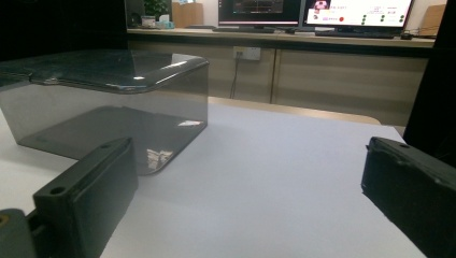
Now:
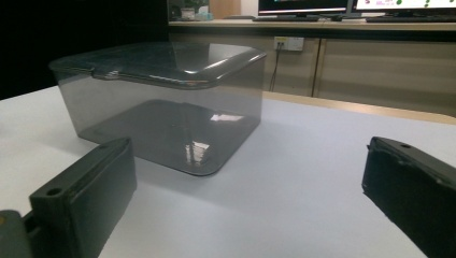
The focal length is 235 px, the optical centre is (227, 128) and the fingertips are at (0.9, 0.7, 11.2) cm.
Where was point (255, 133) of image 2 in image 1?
[201, 135]
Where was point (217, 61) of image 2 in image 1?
[159, 68]
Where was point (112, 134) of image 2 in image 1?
[57, 141]
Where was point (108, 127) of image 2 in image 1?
[52, 133]
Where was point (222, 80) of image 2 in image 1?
[159, 84]
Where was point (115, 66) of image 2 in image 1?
[54, 71]
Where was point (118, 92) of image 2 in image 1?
[60, 98]
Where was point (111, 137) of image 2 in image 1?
[56, 143]
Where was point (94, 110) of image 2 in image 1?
[35, 116]
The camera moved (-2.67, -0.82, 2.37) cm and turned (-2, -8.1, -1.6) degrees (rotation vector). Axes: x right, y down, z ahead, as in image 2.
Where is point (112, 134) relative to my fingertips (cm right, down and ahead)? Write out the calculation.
Same point in image 1: (57, 141)
Lens distortion: small
Corrected for the turn = (57, 141) rotated by (2, 8.1, 1.6) degrees = (103, 128)
Disparity in x = 103 - 112 = -9 px, too small to triangulate
Depth by eye ≈ 27.9 cm
Right of the camera ≈ -13.8 cm
Down from the camera ≈ 0.8 cm
Offset = (right, down, depth) - fingertips = (-13.8, 0.8, 27.9) - (0.9, 0.7, 11.2) = (-14.7, 0.1, 16.7) cm
Would the fingertips close on that exact spot? no
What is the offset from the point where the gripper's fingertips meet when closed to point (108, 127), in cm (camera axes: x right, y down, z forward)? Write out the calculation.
Same point in image 1: (52, 133)
Lens distortion: small
Corrected for the turn = (52, 133) rotated by (2, 8.1, 1.6) degrees = (99, 121)
Disparity in x = 99 - 108 = -9 px, too small to triangulate
Depth by eye ≈ 27.6 cm
Right of the camera ≈ -14.2 cm
Down from the camera ≈ -0.1 cm
Offset = (right, down, depth) - fingertips = (-14.2, -0.1, 27.6) - (0.9, 0.7, 11.2) = (-15.1, -0.8, 16.4) cm
Would the fingertips close on that exact spot? no
